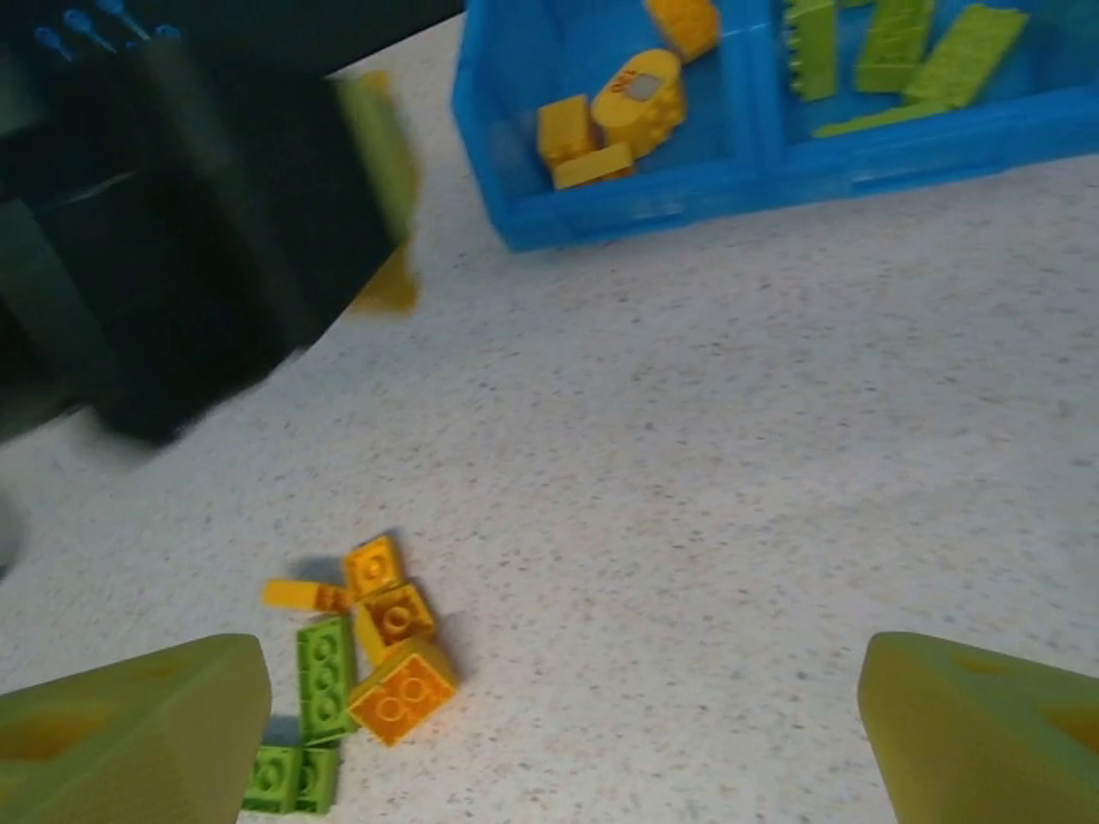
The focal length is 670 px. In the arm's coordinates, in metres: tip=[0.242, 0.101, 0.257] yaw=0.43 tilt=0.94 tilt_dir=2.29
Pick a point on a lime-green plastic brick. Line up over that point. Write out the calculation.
Lime-green plastic brick: pixel (983, 35)
Where the gripper would land: (759, 702)
Offset right in the image ≈ 0.160 m
Offset up in the image ≈ 0.324 m
Image right, in the arm's axes = (cos(yaw), sin(yaw)) = (cos(0.43), sin(0.43)) = (0.909, 0.417)
Image up, in the arm's axes = (-sin(yaw), cos(yaw)) = (-0.417, 0.909)
Move = offset right × image right + offset up × image up = 0.160 × (0.909, 0.417) + 0.324 × (-0.417, 0.909) = (0.010, 0.361) m
Target = tip + move = (0.242, 0.101) + (0.010, 0.361) = (0.252, 0.462) m
Distance to move = √(0.010² + 0.361²) = 0.361 m
Lined up before the move (within 0.02 m)? 0.361 ≥ 0.02, so no
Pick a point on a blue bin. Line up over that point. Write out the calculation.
Blue bin: pixel (742, 155)
Where the gripper would land: (759, 702)
Offset right in the image ≈ 0.031 m (measured parallel to the ground, though from here the point appears left of the landing spot)
Offset up in the image ≈ 0.253 m
Image right, in the arm's axes = (cos(yaw), sin(yaw)) = (cos(0.43), sin(0.43)) = (0.909, 0.417)
Image up, in the arm's axes = (-sin(yaw), cos(yaw)) = (-0.417, 0.909)
Move = offset right × image right + offset up × image up = 0.031 × (0.909, 0.417) + 0.253 × (-0.417, 0.909) = (-0.077, 0.243) m
Target = tip + move = (0.242, 0.101) + (-0.077, 0.243) = (0.165, 0.344) m
Distance to move = √((-0.077)² + 0.243²) = 0.255 m
Lined up before the move (within 0.02 m)? 0.255 ≥ 0.02, so no
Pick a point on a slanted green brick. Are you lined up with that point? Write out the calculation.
Slanted green brick: pixel (807, 50)
Where the gripper would land: (759, 702)
Offset right in the image ≈ 0.074 m
Offset up in the image ≈ 0.335 m
Image right, in the arm's axes = (cos(yaw), sin(yaw)) = (cos(0.43), sin(0.43)) = (0.909, 0.417)
Image up, in the arm's axes = (-sin(yaw), cos(yaw)) = (-0.417, 0.909)
Move = offset right × image right + offset up × image up = 0.074 × (0.909, 0.417) + 0.335 × (-0.417, 0.909) = (-0.072, 0.335) m
Target = tip + move = (0.242, 0.101) + (-0.072, 0.335) = (0.170, 0.436) m
Distance to move = √((-0.072)² + 0.335²) = 0.343 m
Lined up (within 0.02 m)? 0.343 ≥ 0.02, so no
